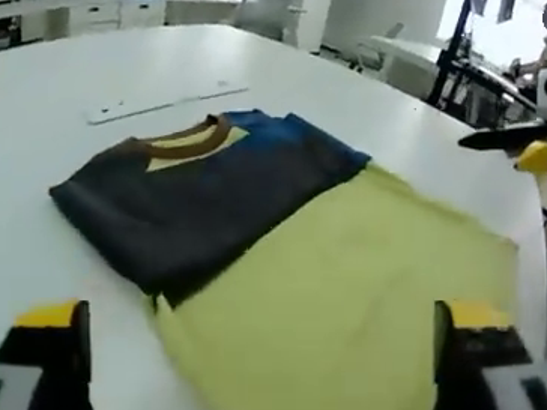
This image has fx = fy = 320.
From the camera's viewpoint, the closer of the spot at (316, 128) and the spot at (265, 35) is the spot at (316, 128).
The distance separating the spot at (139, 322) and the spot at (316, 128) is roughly 13.6 inches.
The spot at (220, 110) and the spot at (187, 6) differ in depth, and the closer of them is the spot at (220, 110).
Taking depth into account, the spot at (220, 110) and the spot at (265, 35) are 100.4 inches apart.
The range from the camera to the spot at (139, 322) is 7.4 inches.
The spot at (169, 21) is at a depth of 89.9 inches.
